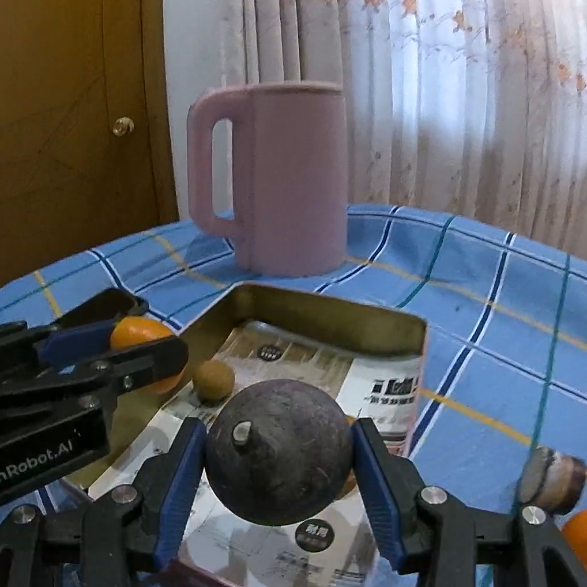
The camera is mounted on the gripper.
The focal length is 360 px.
(1) If a short strip of tape had to go all the way around its width, which is it more likely to reach around, the pink jug at column 289, row 224 or the round purple fruit at column 279, row 446?
Solution: the round purple fruit
(2) If a ripple spread out evenly in all directions from the camera, which object would it pass second, the small kiwi-like fruit at column 212, row 380 or the pink jug at column 289, row 224?
Solution: the pink jug
(3) If the camera fired its flash, would the round purple fruit at column 279, row 446 catch less of that light than the pink jug at column 289, row 224?
Solution: no
(4) If the gripper traveled in a straight line from the camera to each object, which trip would be shorter, the round purple fruit at column 279, row 446 or the small kiwi-like fruit at column 212, row 380?
Solution: the round purple fruit
